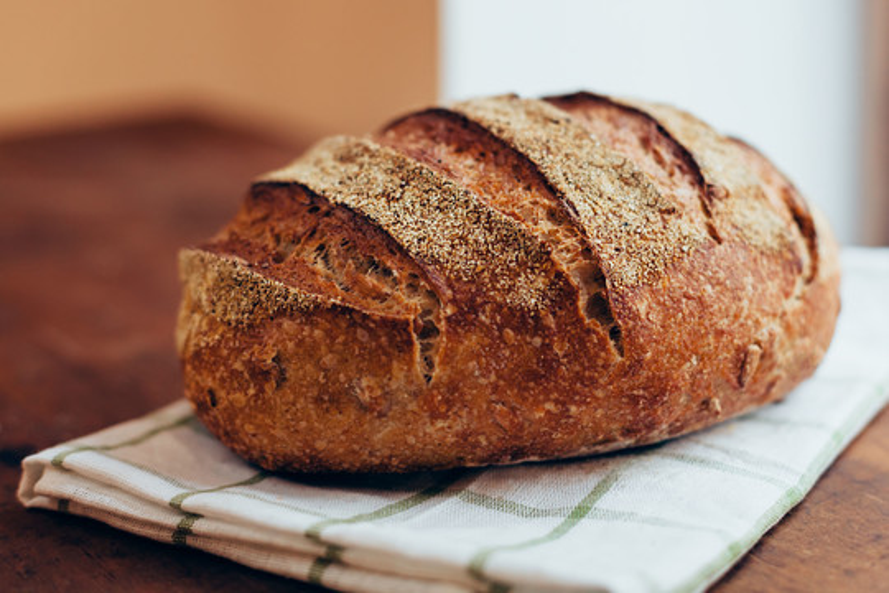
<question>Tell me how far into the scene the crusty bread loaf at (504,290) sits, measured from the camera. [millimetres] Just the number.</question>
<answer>510</answer>
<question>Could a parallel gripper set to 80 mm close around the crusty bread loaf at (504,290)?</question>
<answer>no</answer>
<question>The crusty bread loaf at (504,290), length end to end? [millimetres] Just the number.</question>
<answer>225</answer>
